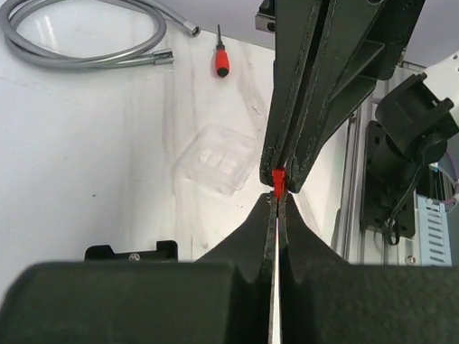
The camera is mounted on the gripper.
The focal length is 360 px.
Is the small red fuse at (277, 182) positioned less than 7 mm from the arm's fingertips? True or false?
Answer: false
